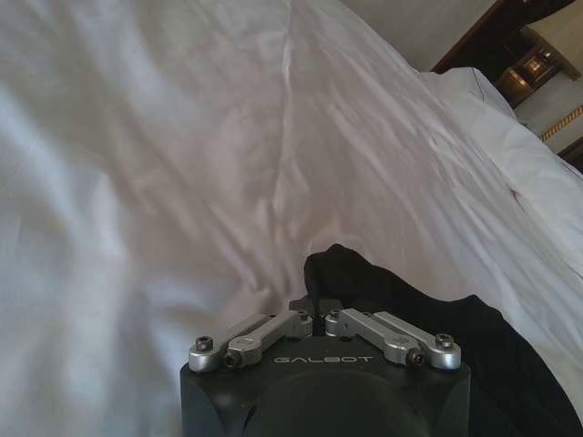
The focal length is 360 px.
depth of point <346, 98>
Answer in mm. approximately 593 millimeters
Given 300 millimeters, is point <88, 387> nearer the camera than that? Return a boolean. true
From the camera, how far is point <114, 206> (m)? approximately 0.200 meters
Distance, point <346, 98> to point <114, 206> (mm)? approximately 478 millimeters
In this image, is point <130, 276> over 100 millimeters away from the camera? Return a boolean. true
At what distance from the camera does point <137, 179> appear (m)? approximately 0.226 meters
